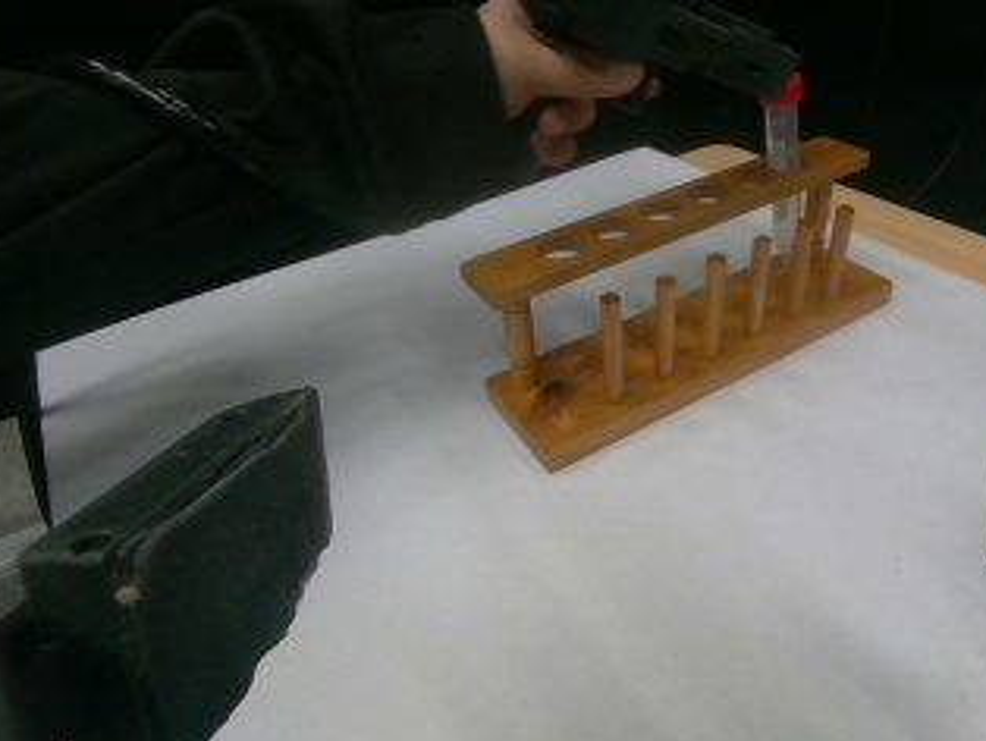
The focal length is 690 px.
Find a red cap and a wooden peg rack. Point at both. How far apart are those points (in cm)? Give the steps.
Red cap: at (792, 95), depth ≈ 34.7 cm
Wooden peg rack: at (579, 394), depth ≈ 34.4 cm
Difference across the image ≈ 18.7 cm
Depth difference = 34.7 − 34.4 = 0.3 cm
Straight-line distance = √(difference across the image² + depth difference²) = √(18.7² + 0.3²) = 18.7 cm
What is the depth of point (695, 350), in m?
0.363
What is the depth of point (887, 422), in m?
0.334
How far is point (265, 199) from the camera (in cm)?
29.2
